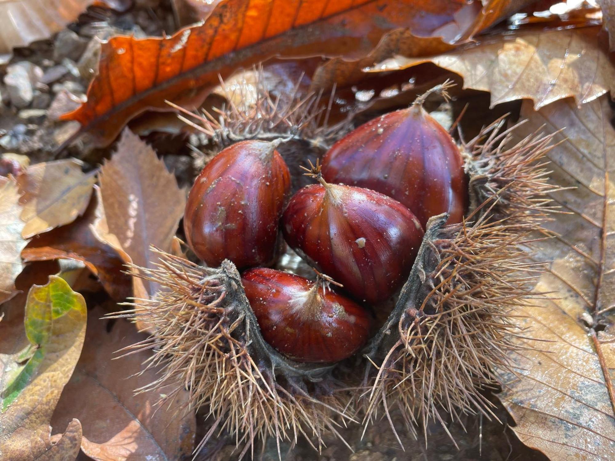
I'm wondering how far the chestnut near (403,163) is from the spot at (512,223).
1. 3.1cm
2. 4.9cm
1
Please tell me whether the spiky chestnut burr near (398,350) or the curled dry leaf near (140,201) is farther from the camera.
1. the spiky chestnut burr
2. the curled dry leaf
2
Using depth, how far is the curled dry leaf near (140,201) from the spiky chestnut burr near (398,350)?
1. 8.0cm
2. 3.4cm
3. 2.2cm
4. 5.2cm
1
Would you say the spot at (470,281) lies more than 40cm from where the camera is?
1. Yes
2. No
2
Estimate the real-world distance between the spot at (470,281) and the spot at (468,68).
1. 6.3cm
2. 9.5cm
1
